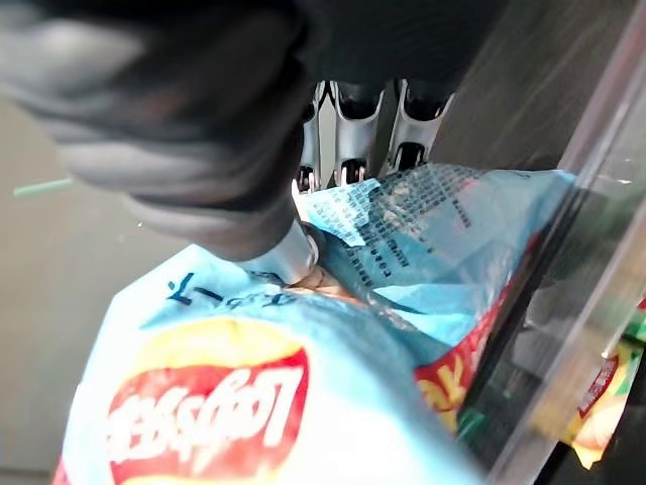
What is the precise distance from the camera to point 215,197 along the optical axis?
0.064 metres

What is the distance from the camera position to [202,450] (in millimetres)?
65

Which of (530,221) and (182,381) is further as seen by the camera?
(530,221)

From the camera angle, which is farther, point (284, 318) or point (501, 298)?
point (501, 298)

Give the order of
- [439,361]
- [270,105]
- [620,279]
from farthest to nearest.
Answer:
[620,279], [439,361], [270,105]

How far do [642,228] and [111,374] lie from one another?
222mm

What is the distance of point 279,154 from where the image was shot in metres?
0.066

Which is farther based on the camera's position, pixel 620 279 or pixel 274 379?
pixel 620 279

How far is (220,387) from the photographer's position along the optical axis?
0.231 ft

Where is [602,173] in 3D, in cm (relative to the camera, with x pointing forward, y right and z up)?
(15.7, 14.5, 4.2)

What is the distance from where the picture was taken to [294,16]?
5.0cm

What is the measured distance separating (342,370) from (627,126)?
20.1 centimetres

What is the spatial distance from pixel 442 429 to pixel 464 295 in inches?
2.03

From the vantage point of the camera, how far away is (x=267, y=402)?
67mm

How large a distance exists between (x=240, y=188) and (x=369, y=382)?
4.8cm

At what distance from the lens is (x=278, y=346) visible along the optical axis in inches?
2.89

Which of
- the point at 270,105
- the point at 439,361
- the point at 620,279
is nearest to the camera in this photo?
the point at 270,105

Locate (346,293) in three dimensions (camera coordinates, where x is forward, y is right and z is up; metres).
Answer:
(0.101, 0.012, -0.011)

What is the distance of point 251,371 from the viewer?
7.1cm

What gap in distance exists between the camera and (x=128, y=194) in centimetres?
6.4

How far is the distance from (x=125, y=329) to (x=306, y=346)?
51 millimetres

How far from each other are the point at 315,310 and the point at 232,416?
1.19 inches

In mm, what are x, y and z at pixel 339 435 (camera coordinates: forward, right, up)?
(61, 6, -34)
